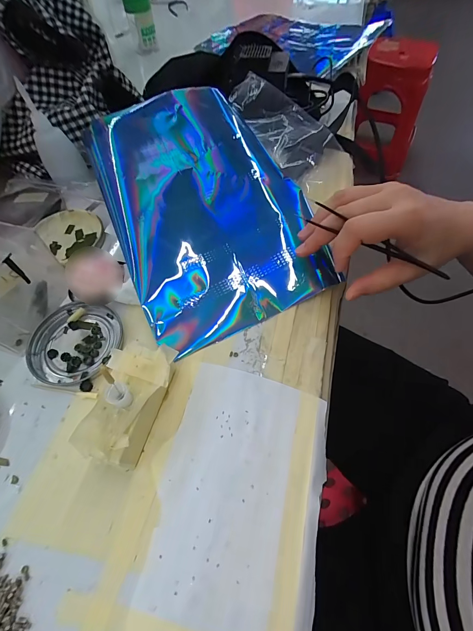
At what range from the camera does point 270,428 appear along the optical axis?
22.2 centimetres

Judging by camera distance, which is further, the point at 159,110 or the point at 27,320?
the point at 159,110

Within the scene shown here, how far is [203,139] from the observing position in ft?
1.09

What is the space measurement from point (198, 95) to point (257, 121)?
79mm

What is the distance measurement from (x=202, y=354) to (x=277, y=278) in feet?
0.33

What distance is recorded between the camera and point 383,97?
54.33 inches

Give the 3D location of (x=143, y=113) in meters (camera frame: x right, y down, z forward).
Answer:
(-0.106, -0.231, 0.334)

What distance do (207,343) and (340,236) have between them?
14.1 cm

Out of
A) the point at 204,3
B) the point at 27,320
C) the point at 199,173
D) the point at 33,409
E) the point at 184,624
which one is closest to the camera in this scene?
the point at 184,624

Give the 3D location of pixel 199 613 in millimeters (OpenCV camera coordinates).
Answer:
(-21, 174, 171)

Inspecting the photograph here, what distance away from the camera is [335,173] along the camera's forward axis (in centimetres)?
35.3

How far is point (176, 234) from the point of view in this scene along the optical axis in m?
0.29

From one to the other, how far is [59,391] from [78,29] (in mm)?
466

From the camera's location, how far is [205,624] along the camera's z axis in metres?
0.17

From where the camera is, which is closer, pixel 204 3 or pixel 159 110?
pixel 159 110

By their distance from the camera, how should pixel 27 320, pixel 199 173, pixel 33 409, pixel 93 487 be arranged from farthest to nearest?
pixel 199 173
pixel 27 320
pixel 33 409
pixel 93 487

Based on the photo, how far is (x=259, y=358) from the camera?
252 millimetres

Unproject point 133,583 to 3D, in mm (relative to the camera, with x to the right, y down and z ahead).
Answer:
(-63, 165, 181)

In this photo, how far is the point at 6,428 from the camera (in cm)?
23.0

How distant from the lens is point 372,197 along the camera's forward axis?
0.754ft

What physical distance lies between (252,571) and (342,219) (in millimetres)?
252

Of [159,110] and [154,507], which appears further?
[159,110]

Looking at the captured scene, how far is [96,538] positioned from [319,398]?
0.18 m
